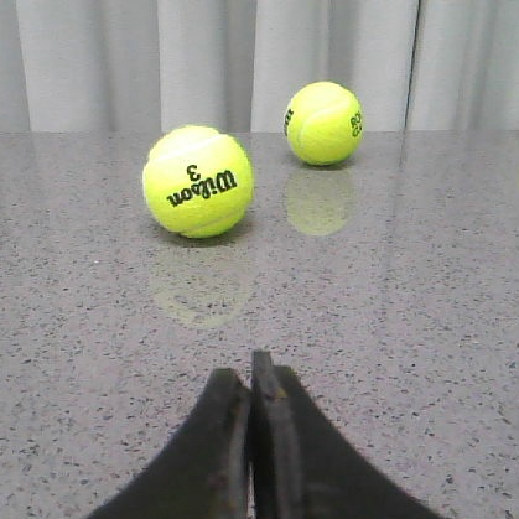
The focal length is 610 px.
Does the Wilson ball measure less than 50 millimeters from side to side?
nope
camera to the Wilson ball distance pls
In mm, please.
Around 356 millimeters.
